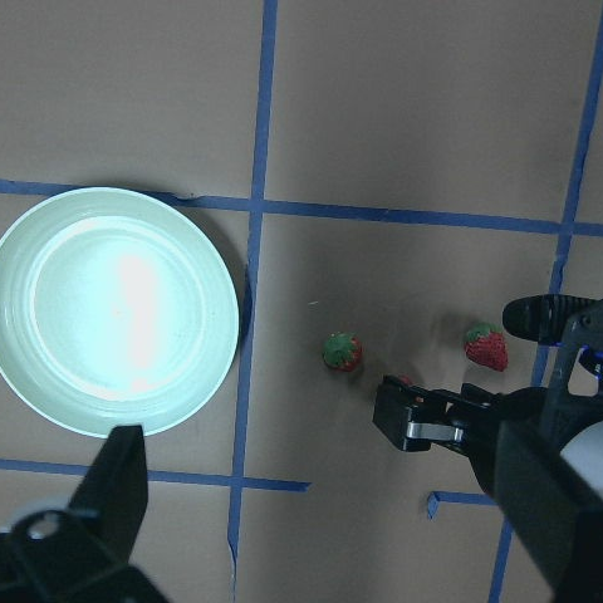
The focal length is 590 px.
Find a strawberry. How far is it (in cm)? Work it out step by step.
Pixel: (484, 344)
Edge pixels: (485, 323), (485, 366)
Span in pixels = 366 − 323 = 43 px
True span ≈ 3.2 cm
Depth = focal length × true span / span in pixels = 590 × 3.2 / 43 = 43.9 cm
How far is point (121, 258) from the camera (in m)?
0.452
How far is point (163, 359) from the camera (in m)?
0.470
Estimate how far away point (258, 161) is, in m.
0.440
